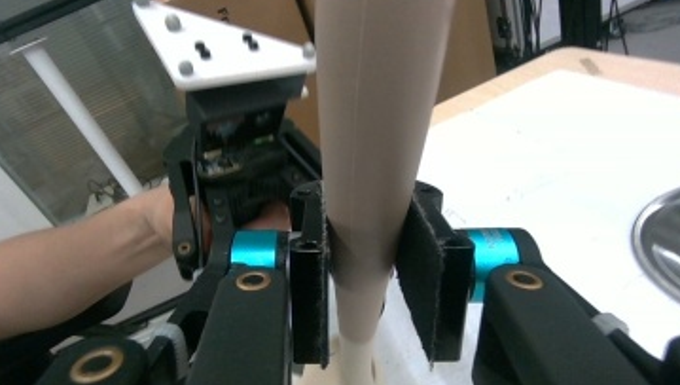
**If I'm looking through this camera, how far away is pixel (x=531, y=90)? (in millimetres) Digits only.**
546

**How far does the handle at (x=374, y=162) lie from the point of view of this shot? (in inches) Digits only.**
3.0

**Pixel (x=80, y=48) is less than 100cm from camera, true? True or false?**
False.

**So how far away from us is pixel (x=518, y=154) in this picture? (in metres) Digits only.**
0.438

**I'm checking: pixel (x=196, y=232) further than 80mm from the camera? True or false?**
True.

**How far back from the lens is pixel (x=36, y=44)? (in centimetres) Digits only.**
167.4

